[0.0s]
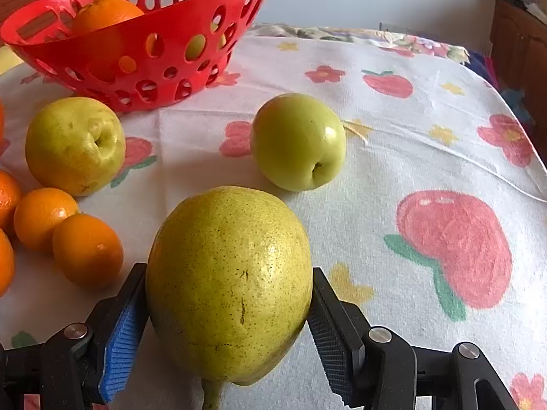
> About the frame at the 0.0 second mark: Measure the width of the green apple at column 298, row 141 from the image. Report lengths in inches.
around 1.9 inches
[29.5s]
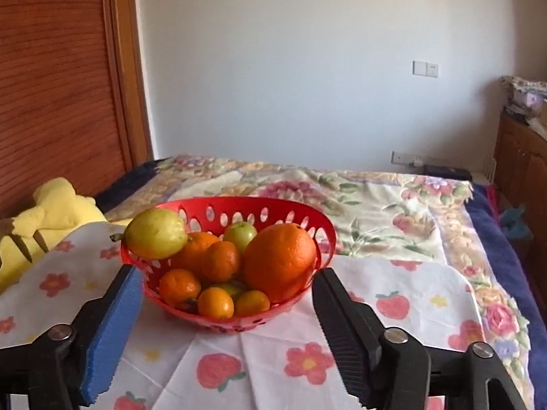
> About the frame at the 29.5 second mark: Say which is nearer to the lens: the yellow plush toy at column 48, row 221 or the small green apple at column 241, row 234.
the small green apple
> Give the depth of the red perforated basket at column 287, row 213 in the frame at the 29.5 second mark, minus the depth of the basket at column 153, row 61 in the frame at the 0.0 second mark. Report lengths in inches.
9.9 inches
